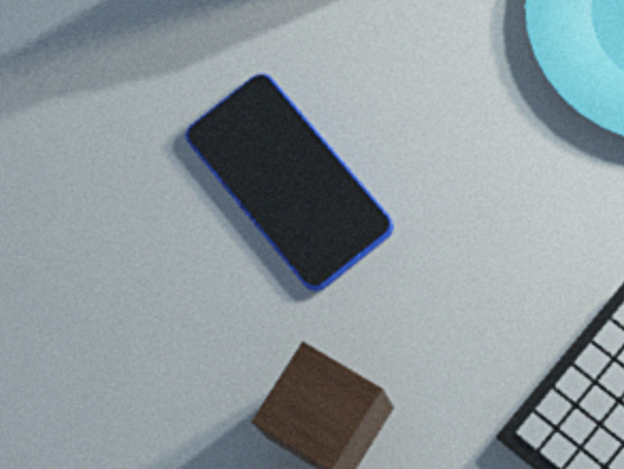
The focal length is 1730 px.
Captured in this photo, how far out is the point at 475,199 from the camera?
1.14 meters

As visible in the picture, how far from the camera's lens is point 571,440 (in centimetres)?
106.9

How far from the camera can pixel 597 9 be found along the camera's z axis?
3.811ft

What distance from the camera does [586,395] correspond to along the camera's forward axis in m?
1.07

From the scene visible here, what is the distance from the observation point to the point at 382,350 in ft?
3.68

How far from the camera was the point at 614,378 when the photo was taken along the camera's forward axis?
3.519 feet

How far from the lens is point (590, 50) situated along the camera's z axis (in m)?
1.15

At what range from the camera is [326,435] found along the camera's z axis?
1049 millimetres

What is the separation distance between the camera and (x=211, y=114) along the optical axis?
46.51 inches
